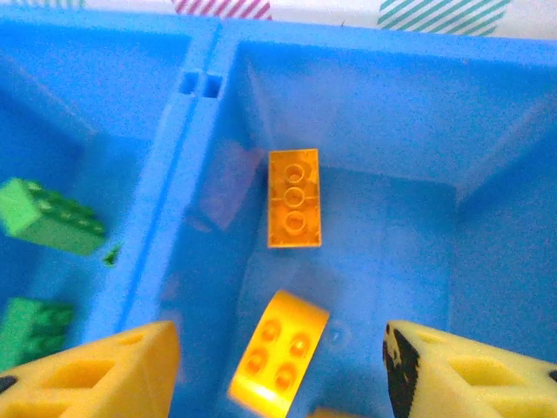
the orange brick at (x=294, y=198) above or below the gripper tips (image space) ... above
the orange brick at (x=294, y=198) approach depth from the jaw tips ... 5.0 inches
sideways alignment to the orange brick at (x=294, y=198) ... right: 0.4 inches
